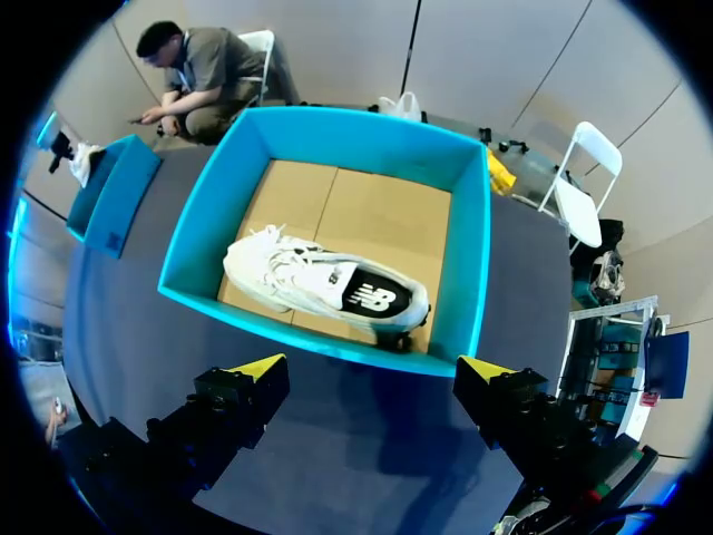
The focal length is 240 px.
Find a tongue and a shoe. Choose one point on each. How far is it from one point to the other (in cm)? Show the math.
Tongue: pixel (325, 279), depth ≈ 24.3 cm
Shoe: pixel (285, 272), depth ≈ 25.9 cm
Difference across the image ≈ 5.2 cm
Depth difference = 25.9 − 24.3 = 1.6 cm
Distance = √(difference across the image² + depth difference²) = √(5.2² + 1.6²) = 5.4 cm
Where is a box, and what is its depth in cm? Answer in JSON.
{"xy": [431, 156], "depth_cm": 31.9}
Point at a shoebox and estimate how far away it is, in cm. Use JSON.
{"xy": [407, 205], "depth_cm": 38.5}
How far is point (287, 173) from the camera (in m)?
0.39
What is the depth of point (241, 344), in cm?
32.5
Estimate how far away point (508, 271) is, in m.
0.38
